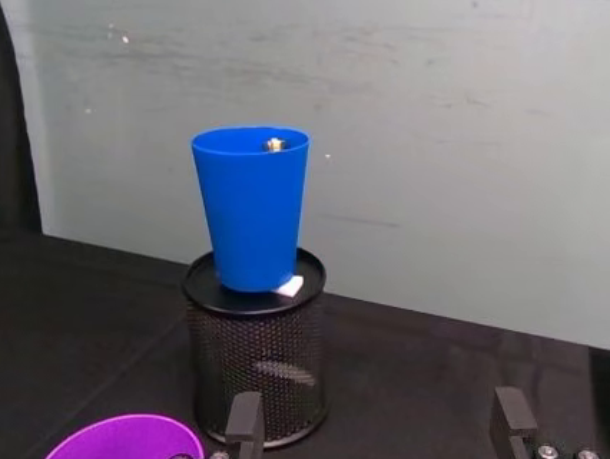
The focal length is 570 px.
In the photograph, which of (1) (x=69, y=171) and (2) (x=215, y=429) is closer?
(2) (x=215, y=429)

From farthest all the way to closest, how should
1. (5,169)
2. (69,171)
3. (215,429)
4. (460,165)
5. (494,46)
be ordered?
(69,171)
(5,169)
(460,165)
(494,46)
(215,429)

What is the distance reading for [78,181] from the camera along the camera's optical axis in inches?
38.46

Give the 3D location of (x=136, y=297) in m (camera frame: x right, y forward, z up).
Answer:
(-0.149, 0.509, -0.060)

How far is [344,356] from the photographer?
425mm

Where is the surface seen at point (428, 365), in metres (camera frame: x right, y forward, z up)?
(0.092, 0.416, -0.101)

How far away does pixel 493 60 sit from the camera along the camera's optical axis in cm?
66.5

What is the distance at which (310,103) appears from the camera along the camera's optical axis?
30.41 inches

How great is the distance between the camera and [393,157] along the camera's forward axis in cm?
75.5

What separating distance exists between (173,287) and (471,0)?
46.9cm

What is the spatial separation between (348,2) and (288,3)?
0.270ft

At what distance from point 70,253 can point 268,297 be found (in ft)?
1.161

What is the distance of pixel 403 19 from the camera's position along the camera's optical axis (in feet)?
2.253

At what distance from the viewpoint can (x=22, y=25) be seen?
0.901 m

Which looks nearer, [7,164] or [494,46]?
[494,46]

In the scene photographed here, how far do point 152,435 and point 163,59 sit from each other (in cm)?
68.7

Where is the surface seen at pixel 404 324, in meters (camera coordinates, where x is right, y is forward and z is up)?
(0.083, 0.466, -0.079)

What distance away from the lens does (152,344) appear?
0.441 m

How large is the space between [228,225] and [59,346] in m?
0.224

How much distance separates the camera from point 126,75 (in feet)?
2.837

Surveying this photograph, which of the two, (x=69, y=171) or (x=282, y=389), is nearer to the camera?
(x=282, y=389)

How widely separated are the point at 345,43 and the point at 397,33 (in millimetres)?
69

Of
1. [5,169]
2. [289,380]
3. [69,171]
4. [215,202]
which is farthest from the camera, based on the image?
[69,171]
